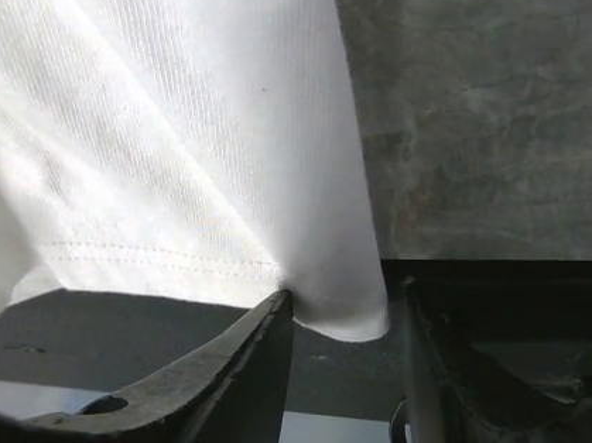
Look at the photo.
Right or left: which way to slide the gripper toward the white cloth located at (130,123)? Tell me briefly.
That's left.

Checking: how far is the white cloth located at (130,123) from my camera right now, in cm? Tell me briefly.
The white cloth located at (130,123) sits about 10.4 cm away.

